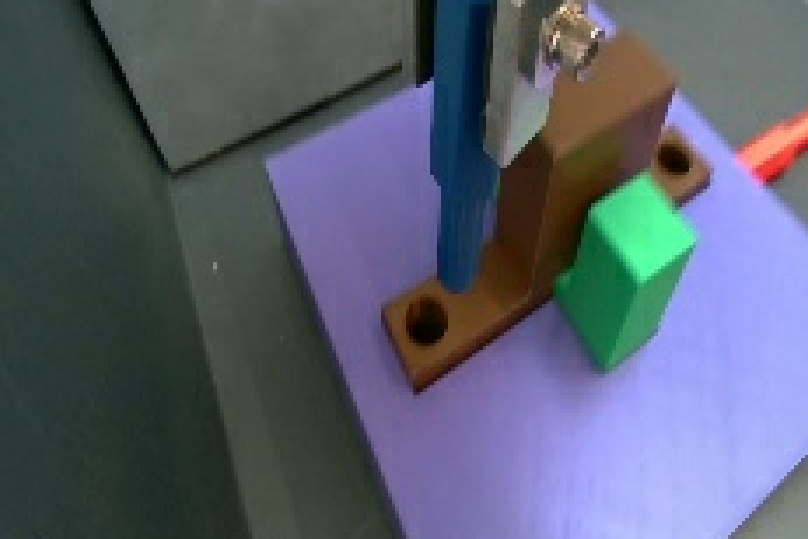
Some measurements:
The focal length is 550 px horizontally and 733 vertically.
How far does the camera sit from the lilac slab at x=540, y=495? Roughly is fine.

0.21 meters.

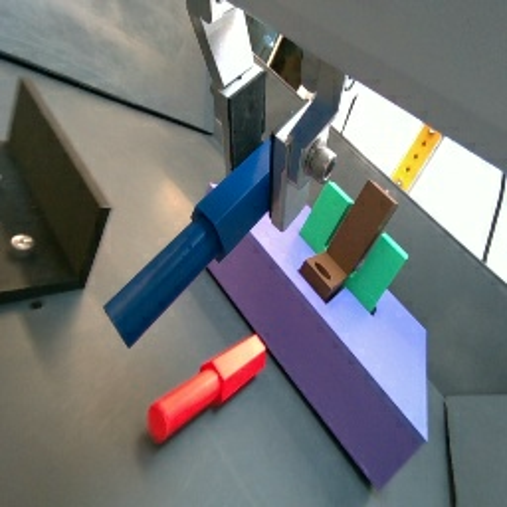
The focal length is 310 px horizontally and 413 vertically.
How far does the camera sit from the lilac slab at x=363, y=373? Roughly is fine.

0.23 meters.

